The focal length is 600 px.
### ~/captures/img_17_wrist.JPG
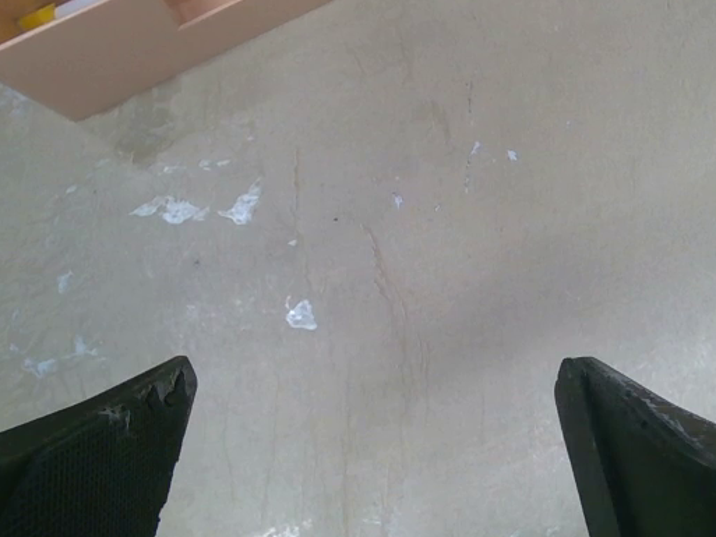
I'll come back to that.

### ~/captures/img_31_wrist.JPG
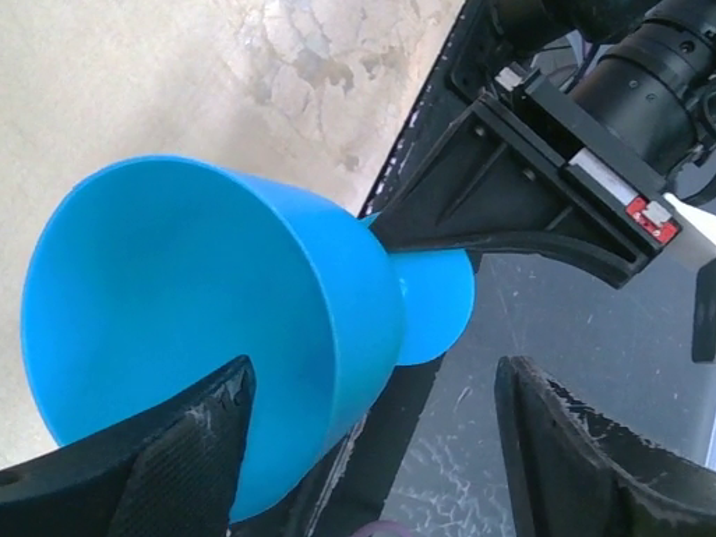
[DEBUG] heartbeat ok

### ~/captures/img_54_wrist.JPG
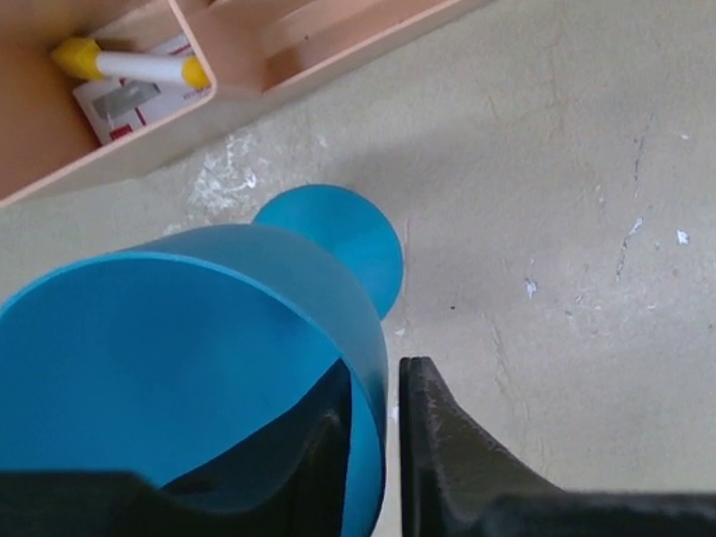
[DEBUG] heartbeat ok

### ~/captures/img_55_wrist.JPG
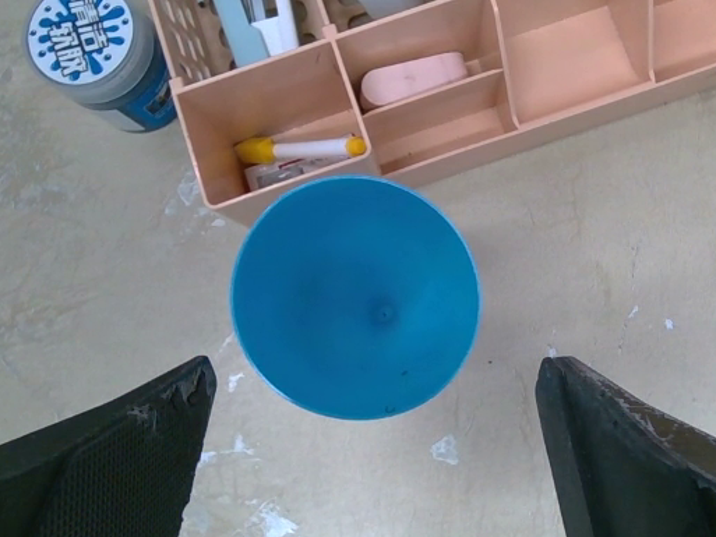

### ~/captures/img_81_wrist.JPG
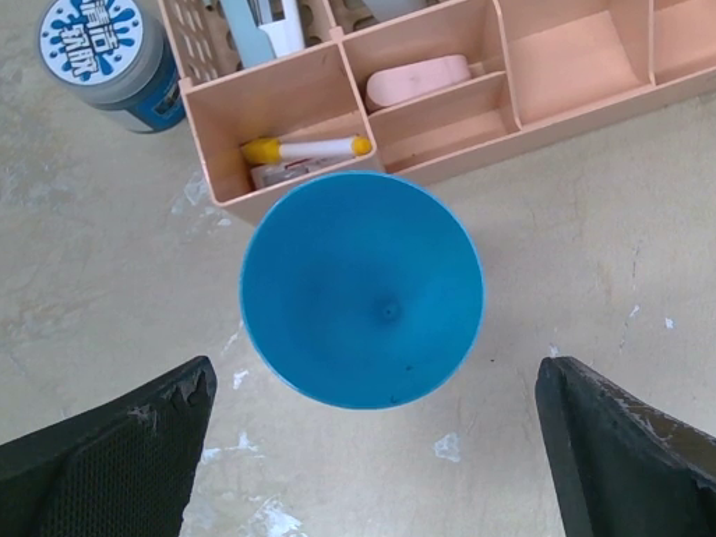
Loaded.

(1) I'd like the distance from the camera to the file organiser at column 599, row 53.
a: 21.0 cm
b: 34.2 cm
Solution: b
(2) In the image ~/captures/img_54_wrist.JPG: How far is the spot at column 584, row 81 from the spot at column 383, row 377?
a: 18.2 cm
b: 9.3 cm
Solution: a
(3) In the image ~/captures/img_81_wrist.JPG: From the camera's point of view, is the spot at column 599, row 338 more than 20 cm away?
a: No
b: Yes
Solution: b
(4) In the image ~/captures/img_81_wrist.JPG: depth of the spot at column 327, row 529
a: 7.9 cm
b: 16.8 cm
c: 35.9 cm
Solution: c
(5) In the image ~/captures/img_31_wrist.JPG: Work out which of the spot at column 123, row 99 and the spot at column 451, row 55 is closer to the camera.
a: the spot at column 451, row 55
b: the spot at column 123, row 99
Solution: b
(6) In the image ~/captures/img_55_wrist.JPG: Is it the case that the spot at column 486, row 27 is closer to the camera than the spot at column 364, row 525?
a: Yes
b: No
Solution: a
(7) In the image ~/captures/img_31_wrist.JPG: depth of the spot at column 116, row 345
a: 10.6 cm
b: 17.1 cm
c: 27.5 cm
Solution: b
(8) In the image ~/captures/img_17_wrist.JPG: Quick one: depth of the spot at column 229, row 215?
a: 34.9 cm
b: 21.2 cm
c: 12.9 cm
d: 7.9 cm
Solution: a
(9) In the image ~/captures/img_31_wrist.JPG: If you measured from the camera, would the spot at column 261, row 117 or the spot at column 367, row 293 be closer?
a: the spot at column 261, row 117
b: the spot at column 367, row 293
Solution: b
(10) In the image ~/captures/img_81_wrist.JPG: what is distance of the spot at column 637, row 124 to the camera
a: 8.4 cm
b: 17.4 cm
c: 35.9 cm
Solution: c
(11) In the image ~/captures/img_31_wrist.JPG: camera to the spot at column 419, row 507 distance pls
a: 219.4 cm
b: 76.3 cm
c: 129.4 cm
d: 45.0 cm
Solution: d
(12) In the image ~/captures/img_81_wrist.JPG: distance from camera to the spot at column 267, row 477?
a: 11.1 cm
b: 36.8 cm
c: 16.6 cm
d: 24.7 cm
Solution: b
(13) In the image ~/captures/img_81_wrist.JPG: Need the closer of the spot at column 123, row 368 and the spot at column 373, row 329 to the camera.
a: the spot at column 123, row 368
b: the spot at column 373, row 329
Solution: b
